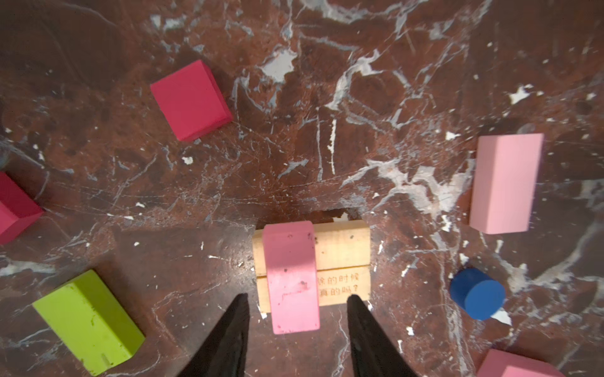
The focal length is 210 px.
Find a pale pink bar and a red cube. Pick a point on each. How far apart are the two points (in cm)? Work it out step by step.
Pale pink bar: at (502, 364), depth: about 16.6 cm
Red cube: at (187, 95), depth: about 11.3 cm
Difference across the image: about 28.1 cm
Depth difference = 16.6 - 11.3 = 5.3 cm
Total distance = sqrt(difference across the image^2 + depth difference^2) = sqrt(28.1^2 + 5.3^2) = 28.6 cm
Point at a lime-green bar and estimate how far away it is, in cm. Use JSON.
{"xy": [80, 309], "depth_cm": 13.2}
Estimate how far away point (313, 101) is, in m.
0.132
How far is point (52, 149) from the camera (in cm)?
12.7
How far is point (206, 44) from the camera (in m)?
0.122
